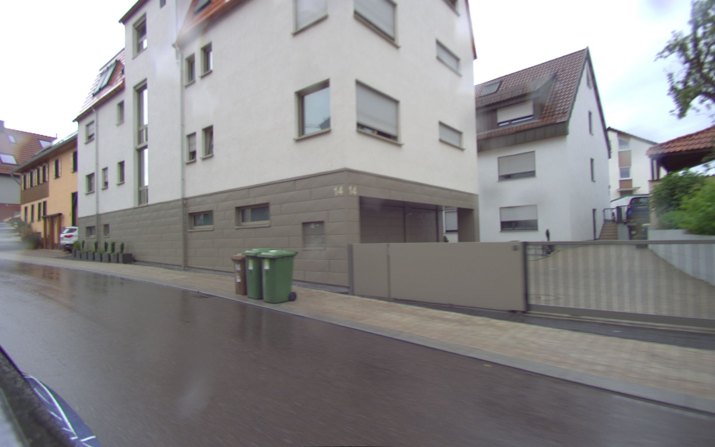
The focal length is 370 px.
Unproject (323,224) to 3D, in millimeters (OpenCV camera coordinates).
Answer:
(-708, 65, 9379)

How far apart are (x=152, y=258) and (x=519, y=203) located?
18397mm

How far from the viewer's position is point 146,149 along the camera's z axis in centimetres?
1589

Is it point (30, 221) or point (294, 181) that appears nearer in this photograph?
point (294, 181)

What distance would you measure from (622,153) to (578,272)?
1547 inches

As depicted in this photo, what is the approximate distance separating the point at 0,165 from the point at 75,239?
25.2m

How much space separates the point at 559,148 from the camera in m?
19.1

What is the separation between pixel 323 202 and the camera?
9.27 meters

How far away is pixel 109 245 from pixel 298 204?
12.8 metres

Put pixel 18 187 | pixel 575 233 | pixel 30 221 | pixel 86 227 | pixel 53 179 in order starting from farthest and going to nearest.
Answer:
1. pixel 18 187
2. pixel 30 221
3. pixel 53 179
4. pixel 86 227
5. pixel 575 233

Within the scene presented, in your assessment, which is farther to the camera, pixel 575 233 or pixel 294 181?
pixel 575 233

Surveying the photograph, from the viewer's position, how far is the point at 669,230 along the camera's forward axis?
12884mm

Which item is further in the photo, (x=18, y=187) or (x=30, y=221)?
(x=18, y=187)

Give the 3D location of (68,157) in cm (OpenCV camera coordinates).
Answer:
(-1923, -428, 2523)

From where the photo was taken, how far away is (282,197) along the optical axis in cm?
1029

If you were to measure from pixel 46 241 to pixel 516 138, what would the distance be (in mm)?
33026

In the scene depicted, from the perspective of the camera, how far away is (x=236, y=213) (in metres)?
11.8

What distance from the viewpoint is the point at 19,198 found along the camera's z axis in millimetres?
38793

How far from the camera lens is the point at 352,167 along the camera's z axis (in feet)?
29.7

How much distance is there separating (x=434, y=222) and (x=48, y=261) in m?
20.4

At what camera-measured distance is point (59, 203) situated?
26.3m

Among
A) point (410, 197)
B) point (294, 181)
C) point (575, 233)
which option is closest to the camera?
point (294, 181)

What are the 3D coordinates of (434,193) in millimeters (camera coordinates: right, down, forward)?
(2740, -907, 12285)
